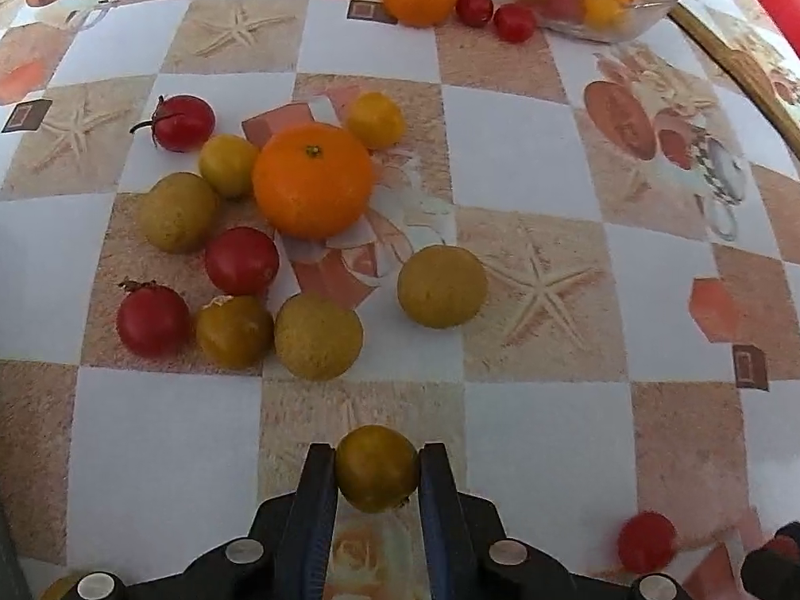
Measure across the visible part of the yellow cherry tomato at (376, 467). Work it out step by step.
Actual span ≈ 2.2 cm
Edges: (376, 424), (376, 512)
Apparent span = 512 − 424 = 88 px
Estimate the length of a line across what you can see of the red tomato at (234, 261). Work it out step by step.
Actual span ≈ 2.3 cm
Edges: (204, 261), (279, 261)
Apparent span = 279 − 204 = 75 px
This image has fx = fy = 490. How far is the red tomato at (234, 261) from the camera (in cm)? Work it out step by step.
Depth = focal length × actual span / apparent span = 490 × 2.3 / 75 = 15.0 cm
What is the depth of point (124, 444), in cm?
13.4
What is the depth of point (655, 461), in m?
0.15
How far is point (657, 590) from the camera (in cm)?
6.2
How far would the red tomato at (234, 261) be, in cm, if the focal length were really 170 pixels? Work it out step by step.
Depth = focal length × actual span / apparent span = 170 × 2.3 / 75 = 5.2 cm
